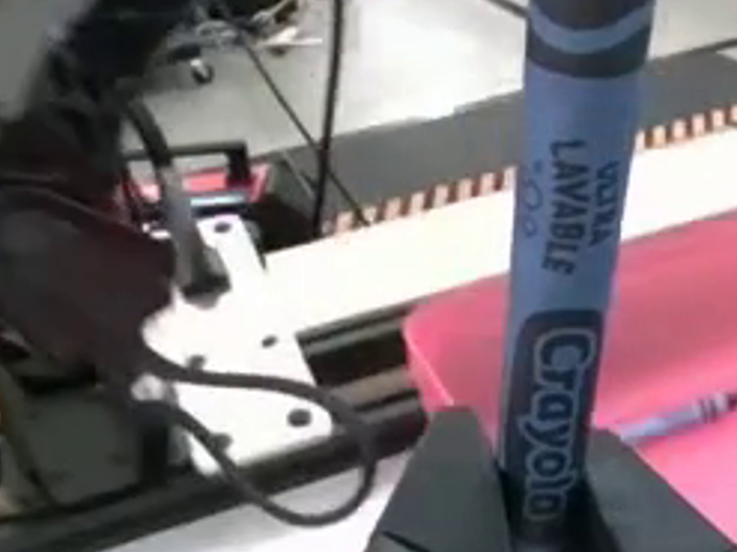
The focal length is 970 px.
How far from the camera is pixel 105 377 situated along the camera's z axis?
0.326 m

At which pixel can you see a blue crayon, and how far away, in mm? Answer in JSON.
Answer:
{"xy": [565, 156], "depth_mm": 74}

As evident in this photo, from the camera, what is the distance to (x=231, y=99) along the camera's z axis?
2958mm

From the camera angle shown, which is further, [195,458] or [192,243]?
[192,243]

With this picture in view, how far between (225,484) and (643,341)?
163 millimetres

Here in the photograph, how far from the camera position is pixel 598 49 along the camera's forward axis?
0.228 feet

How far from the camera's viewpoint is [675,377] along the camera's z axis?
36.7 cm

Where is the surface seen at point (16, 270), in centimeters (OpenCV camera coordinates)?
(-10.3, -0.1, 29.2)

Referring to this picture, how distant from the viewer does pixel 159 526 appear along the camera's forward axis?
344 millimetres

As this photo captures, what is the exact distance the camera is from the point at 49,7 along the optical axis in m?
0.302

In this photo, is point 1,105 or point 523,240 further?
point 1,105

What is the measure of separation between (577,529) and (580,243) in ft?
0.086

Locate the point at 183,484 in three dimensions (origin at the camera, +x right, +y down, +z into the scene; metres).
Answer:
(-0.065, 0.074, 0.346)

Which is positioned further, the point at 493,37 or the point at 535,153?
the point at 493,37

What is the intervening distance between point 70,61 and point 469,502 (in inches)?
9.96

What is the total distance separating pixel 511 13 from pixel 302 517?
10.983ft

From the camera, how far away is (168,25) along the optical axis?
32.2 cm

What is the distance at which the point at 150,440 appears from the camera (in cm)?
34.4
